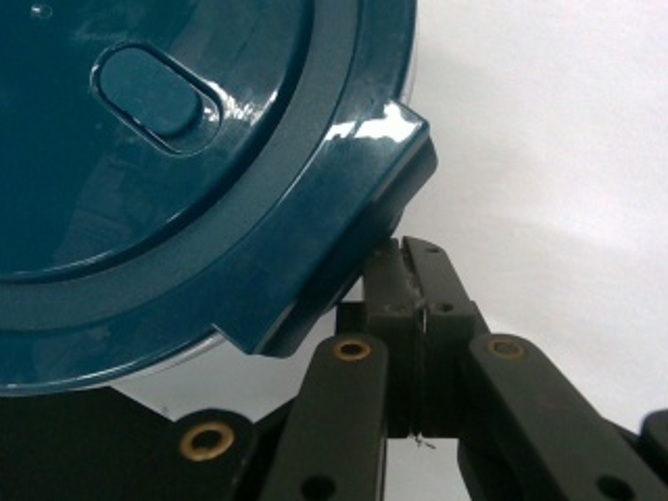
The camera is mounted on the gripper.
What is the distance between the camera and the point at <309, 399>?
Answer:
62 millimetres
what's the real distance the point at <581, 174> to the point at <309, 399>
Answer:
154 millimetres
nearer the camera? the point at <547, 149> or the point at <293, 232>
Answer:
the point at <293, 232>
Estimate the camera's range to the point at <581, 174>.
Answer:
169 millimetres
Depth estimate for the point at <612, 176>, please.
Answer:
167 millimetres
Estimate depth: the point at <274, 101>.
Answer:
97 millimetres
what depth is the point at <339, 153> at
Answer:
90 millimetres
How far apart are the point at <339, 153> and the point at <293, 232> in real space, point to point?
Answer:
18 millimetres
